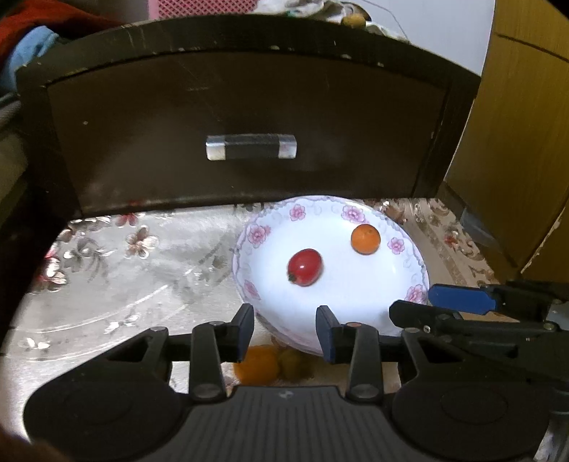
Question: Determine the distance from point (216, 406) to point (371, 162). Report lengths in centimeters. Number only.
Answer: 30.5

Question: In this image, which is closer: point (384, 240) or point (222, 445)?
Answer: point (222, 445)

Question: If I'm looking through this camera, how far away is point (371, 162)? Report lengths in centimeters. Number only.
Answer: 30.3

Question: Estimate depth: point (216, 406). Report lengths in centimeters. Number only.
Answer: 5.2

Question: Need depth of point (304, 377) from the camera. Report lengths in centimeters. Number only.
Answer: 18.3

